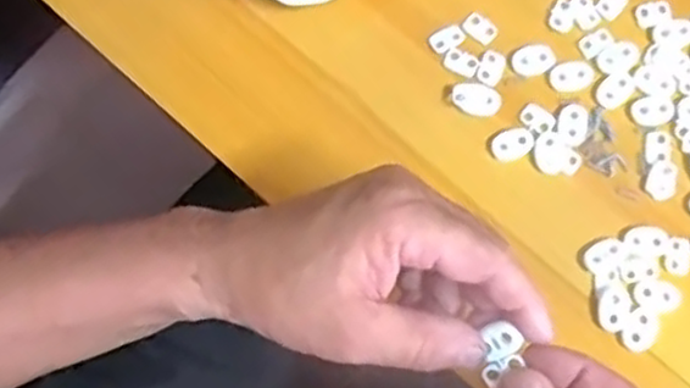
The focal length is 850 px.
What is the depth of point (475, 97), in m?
0.455
